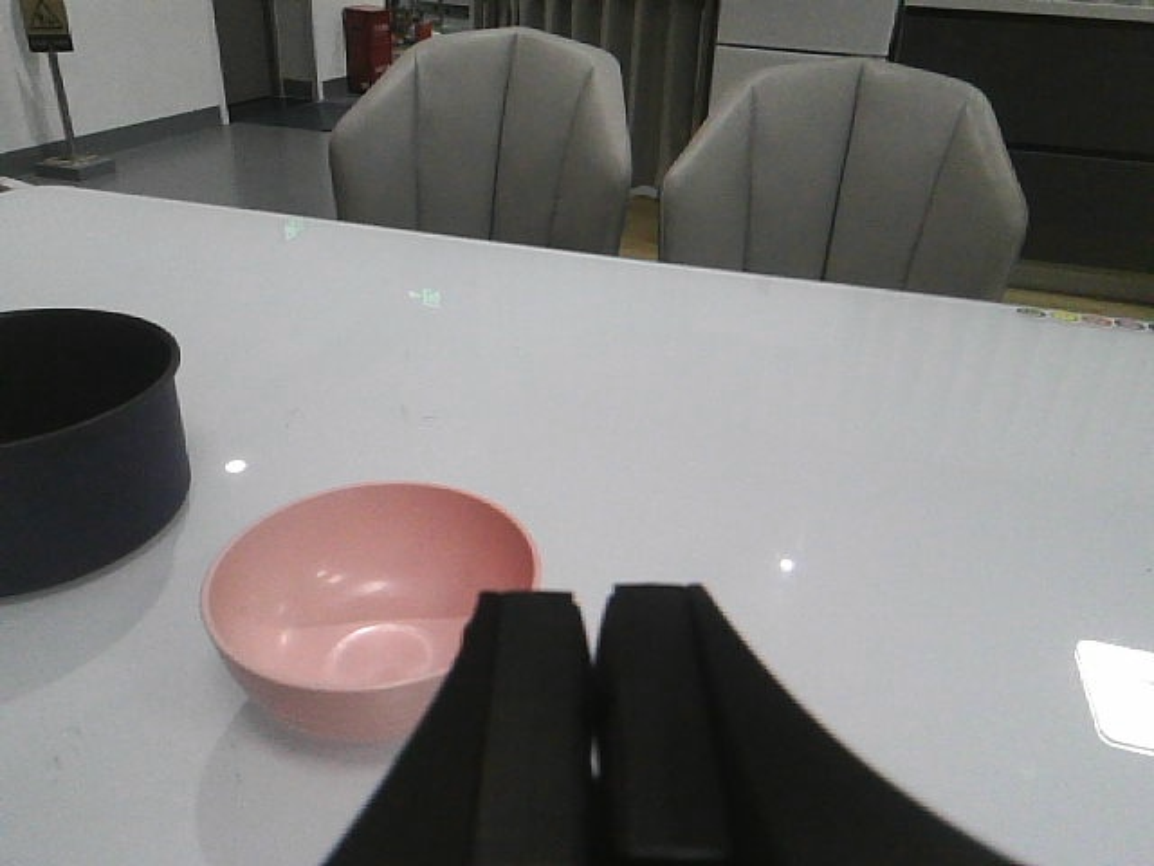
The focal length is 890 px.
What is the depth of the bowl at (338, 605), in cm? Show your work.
Real span ≈ 13.0 cm
Opposite edges: (261, 704), (450, 488)
Span in pixels = √((450 − 261)² + (704 − 488)²) = 287 px
Depth = focal length × real span / span in pixels = 890 × 13.0 / 287 = 40.3 cm
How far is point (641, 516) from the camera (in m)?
0.519
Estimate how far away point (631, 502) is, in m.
0.532
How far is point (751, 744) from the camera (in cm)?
8.0
